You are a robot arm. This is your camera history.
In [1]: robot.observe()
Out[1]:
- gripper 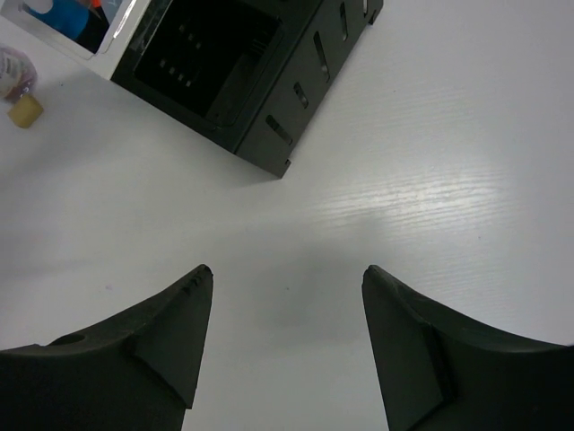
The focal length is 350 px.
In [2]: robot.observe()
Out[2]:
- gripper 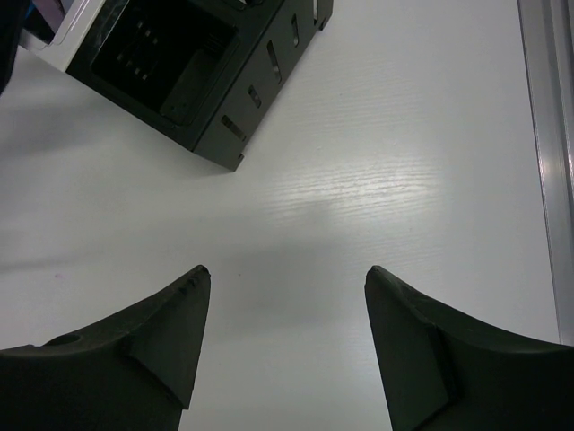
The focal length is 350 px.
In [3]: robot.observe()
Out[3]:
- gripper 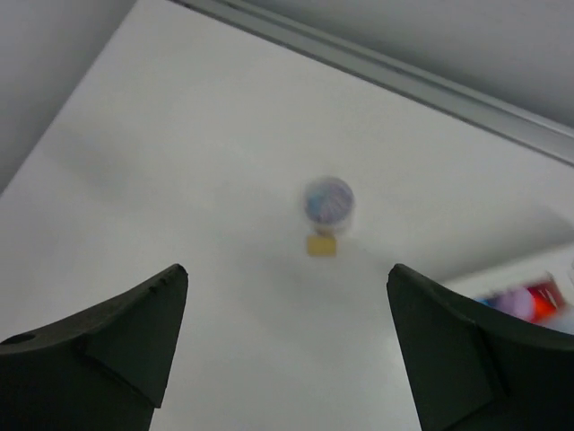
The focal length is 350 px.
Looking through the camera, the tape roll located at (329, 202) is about 40cm away.
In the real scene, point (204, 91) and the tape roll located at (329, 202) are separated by 28cm, point to point.
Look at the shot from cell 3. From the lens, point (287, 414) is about 40cm away.
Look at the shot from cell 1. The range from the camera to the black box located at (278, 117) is 25cm.
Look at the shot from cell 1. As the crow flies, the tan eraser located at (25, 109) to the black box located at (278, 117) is 33cm.
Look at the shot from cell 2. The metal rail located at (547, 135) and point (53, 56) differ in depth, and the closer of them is point (53, 56).
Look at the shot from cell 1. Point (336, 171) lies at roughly 33cm from the camera.
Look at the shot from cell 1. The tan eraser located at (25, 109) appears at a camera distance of 39cm.
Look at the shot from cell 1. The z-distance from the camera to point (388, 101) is 33cm.
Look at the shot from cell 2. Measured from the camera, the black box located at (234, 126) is 28cm away.
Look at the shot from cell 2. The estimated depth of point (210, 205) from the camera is 37cm.
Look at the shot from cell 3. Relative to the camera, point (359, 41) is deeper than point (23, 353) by 46cm.
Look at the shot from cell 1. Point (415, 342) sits 9cm from the camera.
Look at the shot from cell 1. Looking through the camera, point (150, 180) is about 37cm away.
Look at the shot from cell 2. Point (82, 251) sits 38cm from the camera.
